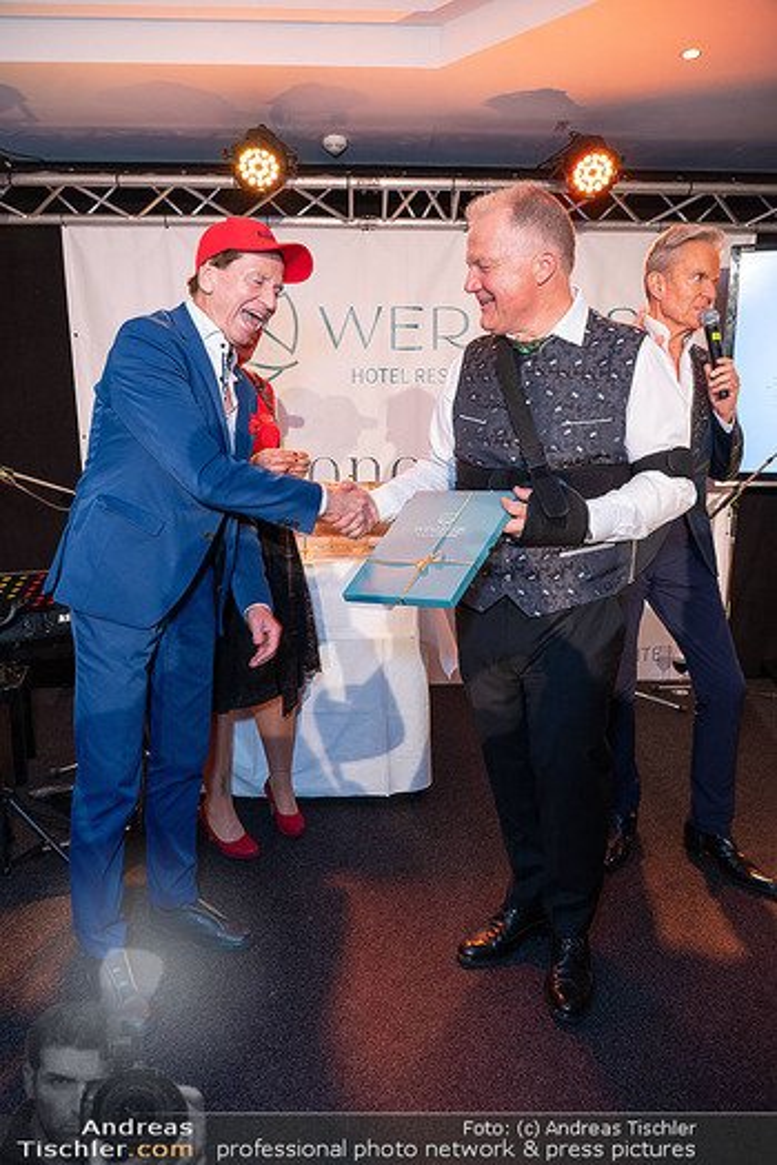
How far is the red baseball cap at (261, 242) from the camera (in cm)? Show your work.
Opposite edges: (198, 243), (312, 257)
Real size ≈ 24.4 cm
Size in pixels = √((312 − 198)² + (257 − 243)²) = 115 px
Focal length ≈ 780 px
Distance from the camera = focal length × real size / size in pixels = 780 × 24.4 / 115 = 165.5 cm
